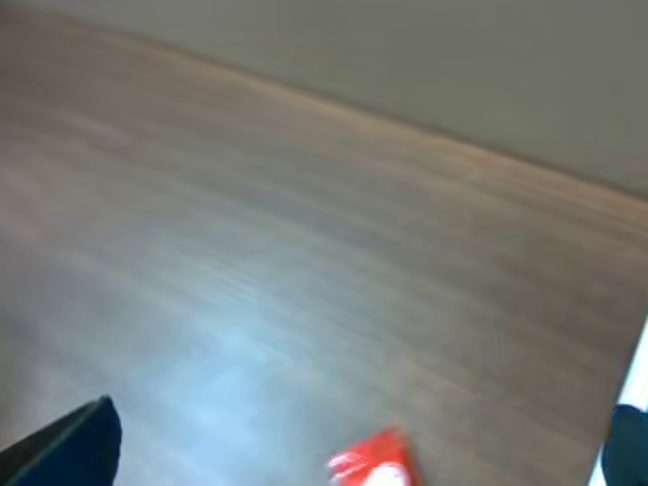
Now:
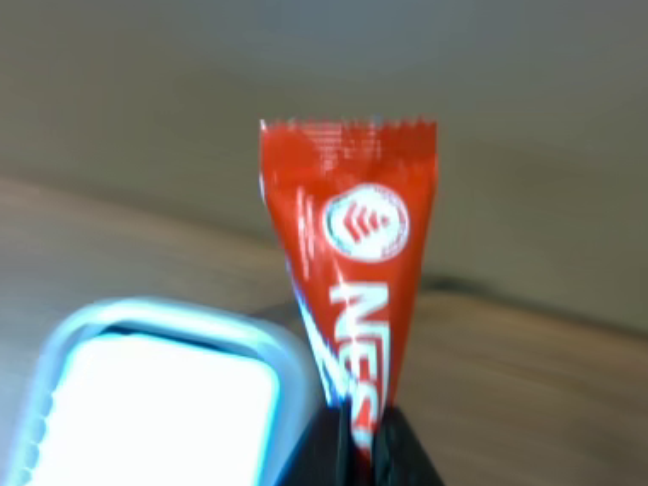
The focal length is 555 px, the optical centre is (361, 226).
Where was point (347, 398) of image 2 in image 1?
moved
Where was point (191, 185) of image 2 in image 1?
out of view
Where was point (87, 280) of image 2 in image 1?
[555, 244]
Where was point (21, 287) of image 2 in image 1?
[487, 241]
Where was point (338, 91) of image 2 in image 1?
out of view
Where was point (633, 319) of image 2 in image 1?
out of view
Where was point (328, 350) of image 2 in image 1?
moved
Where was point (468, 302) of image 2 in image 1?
out of view
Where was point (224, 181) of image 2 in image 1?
out of view
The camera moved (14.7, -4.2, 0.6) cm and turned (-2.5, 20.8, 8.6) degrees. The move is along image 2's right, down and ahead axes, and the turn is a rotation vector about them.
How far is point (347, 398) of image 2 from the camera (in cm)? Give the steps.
In image 1: it moved, so can't triangulate
Depth by eye ~ 8.9 cm
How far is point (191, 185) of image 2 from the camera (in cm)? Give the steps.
In image 1: out of view, so can't triangulate
Depth by eye ~ 29.5 cm
